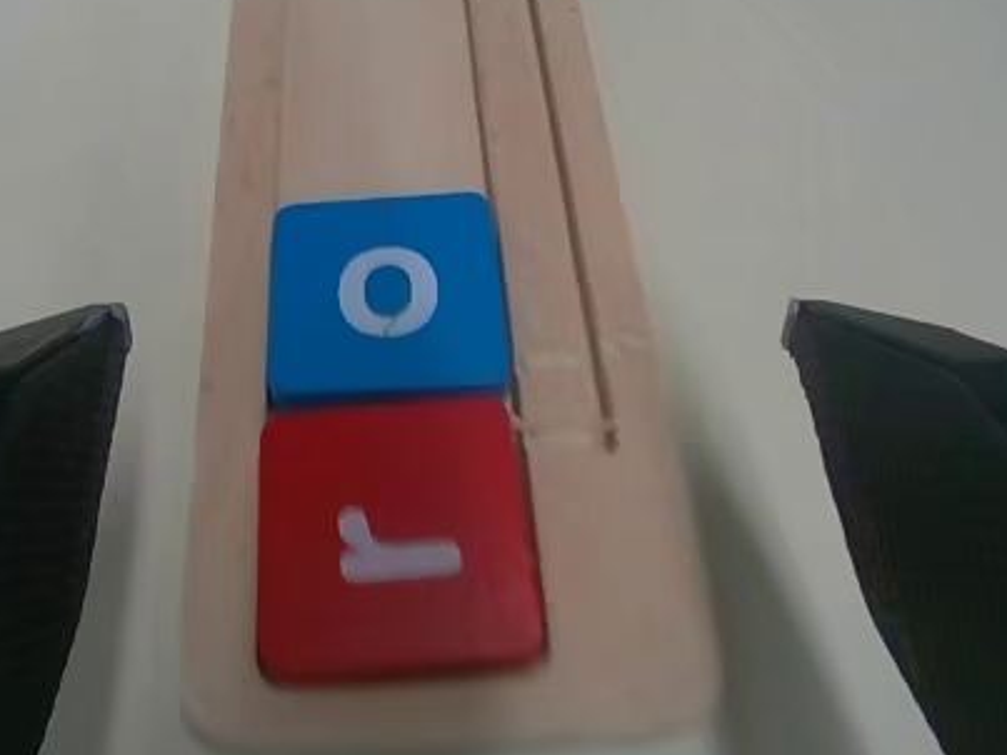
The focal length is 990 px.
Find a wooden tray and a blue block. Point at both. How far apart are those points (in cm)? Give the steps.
Wooden tray: pixel (411, 56), depth: about 16.7 cm
Blue block: pixel (388, 306), depth: about 13.0 cm
Offset across the image: about 4.0 cm
Depth offset = 16.7 - 13.0 = 3.7 cm
Straight-line distance = sqrt(offset across the image^2 + depth offset^2) = sqrt(4.0^2 + 3.7^2) = 5.4 cm
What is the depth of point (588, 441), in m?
0.124
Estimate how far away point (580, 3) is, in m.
0.178
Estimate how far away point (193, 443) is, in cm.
13.1
